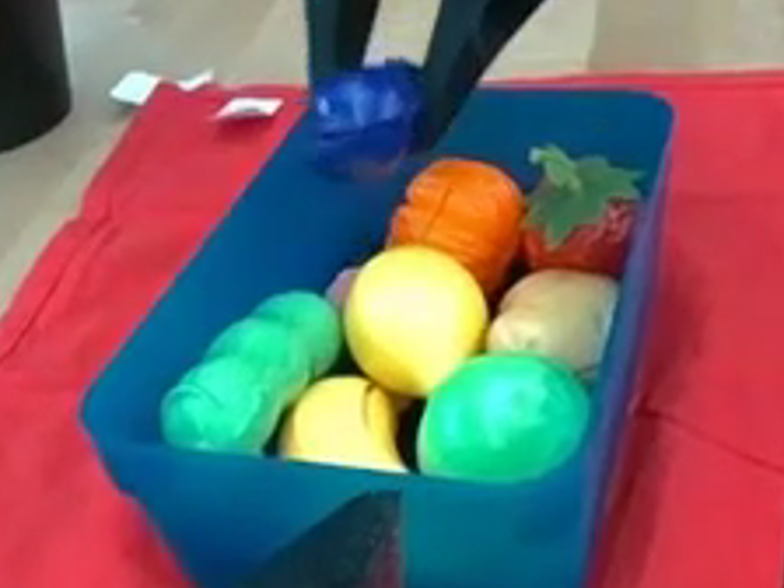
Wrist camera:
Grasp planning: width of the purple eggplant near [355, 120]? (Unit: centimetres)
3.0 centimetres
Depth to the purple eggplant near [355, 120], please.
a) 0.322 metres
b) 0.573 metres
a
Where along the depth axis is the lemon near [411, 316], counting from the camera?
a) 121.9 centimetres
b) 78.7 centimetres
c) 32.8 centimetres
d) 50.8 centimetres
c
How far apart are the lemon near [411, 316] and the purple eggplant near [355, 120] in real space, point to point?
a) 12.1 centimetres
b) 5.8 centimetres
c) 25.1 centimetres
b
